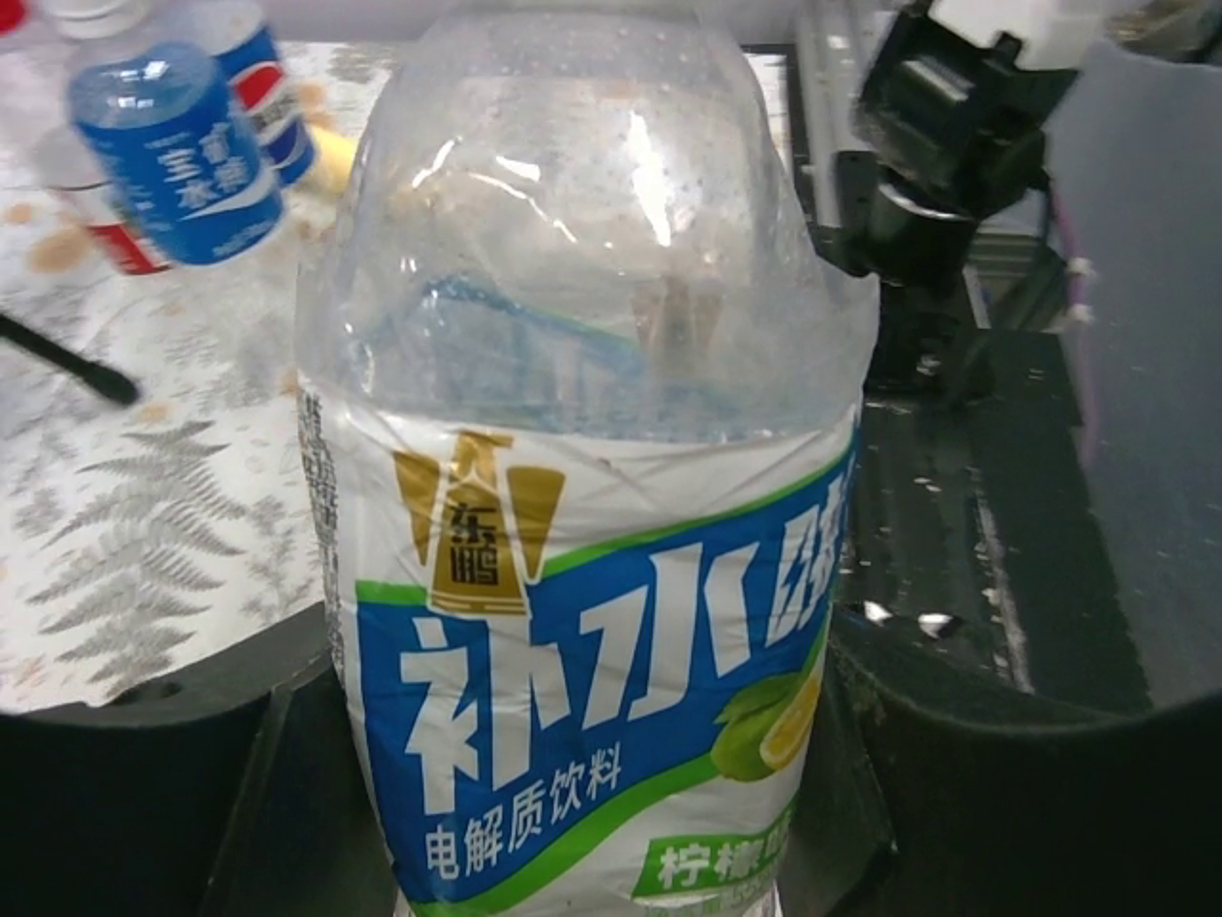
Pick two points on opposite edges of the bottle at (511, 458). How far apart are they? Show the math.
True size ≈ 5.2 cm
Edge pixels: (304, 458), (852, 458)
Size in pixels = 852 − 304 = 548 px
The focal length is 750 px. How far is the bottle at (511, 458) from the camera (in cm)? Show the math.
Distance from the camera = focal length × true size ÷ size in pixels = 750 × 5.2 ÷ 548 = 7.1 cm
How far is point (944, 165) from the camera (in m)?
0.342
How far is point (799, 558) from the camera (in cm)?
6.9
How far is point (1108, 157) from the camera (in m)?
0.508
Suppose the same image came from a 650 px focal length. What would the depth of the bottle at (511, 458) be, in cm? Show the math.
Distance from the camera = focal length × true size ÷ size in pixels = 650 × 5.2 ÷ 548 = 6.2 cm
